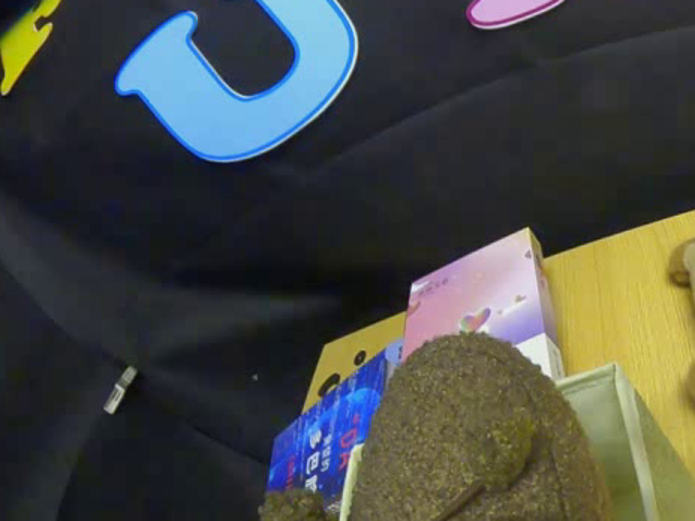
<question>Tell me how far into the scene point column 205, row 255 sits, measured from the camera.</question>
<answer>Approx. 83.0 cm</answer>
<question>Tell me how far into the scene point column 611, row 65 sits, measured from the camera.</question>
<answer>Approx. 48.1 cm</answer>
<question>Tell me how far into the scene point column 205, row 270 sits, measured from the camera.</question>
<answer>Approx. 85.4 cm</answer>
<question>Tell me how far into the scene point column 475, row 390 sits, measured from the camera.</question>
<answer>Approx. 13.8 cm</answer>
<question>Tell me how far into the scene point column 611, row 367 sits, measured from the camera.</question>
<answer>Approx. 21.0 cm</answer>
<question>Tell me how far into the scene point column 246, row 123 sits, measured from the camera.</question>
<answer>Approx. 65.3 cm</answer>
